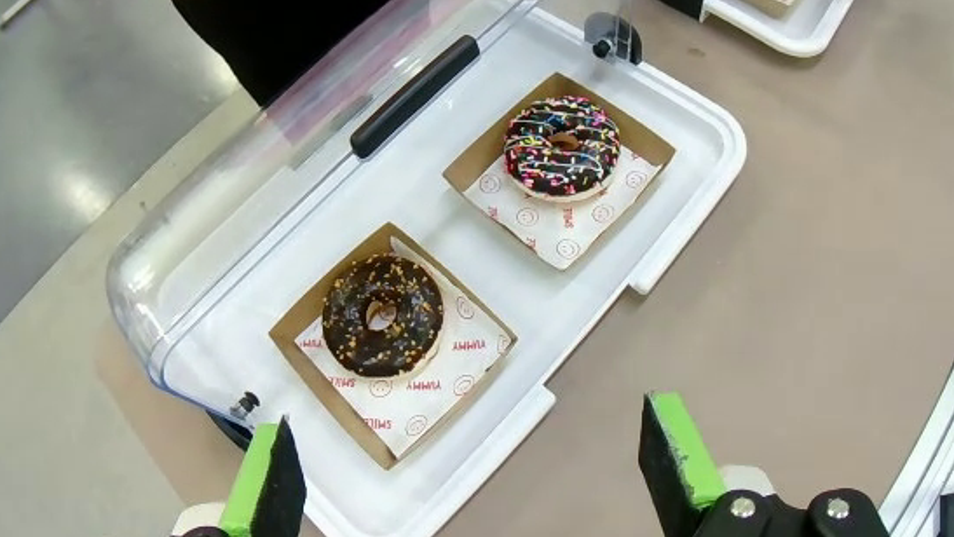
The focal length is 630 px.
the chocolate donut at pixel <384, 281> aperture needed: 9 centimetres
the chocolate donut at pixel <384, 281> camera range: 47 centimetres
